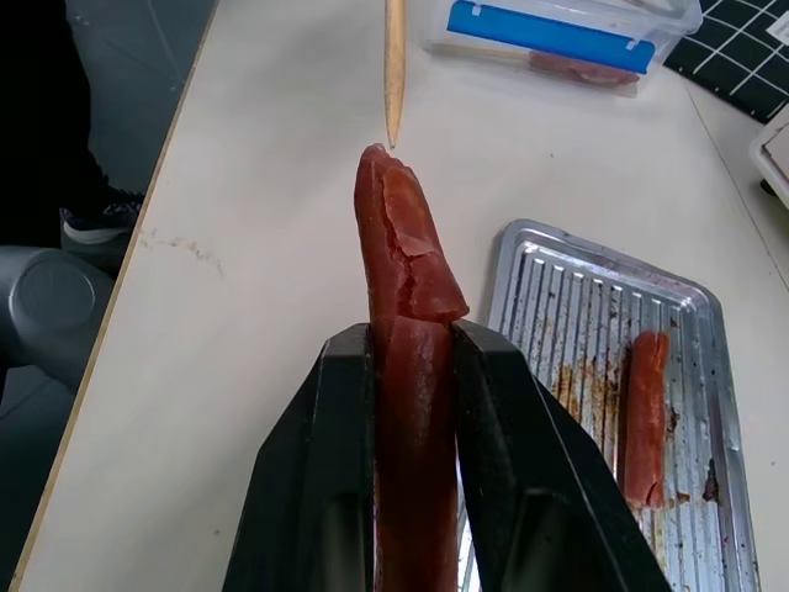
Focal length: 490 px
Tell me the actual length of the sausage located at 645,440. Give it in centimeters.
It measures roughly 9.1 cm.
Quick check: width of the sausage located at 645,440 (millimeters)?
18 mm wide.
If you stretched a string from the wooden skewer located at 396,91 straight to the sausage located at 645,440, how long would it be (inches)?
Approximately 7.9 in.
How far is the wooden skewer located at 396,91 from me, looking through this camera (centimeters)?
The camera is 14.4 cm from the wooden skewer located at 396,91.
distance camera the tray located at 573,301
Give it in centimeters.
Close to 28.4 cm.
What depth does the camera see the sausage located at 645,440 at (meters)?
0.234 m.
